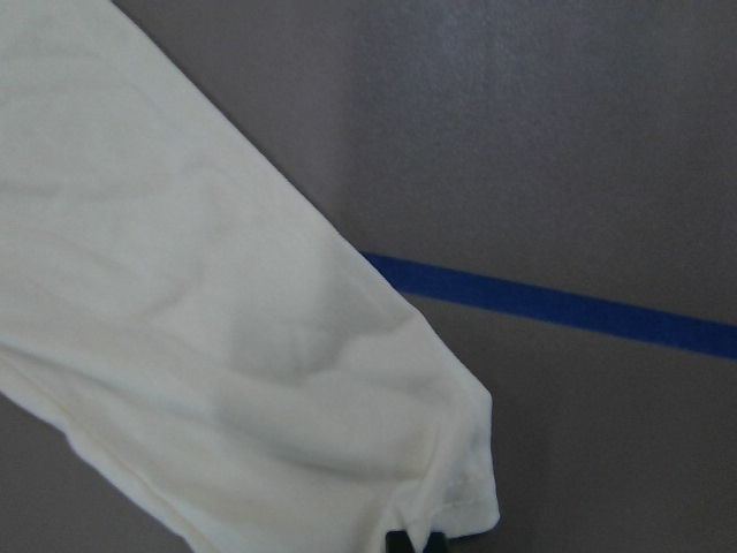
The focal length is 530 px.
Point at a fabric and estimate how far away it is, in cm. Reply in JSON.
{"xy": [219, 354], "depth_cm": 16.9}
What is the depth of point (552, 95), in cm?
16.5
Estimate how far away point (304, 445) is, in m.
0.163
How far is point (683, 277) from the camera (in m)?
0.161
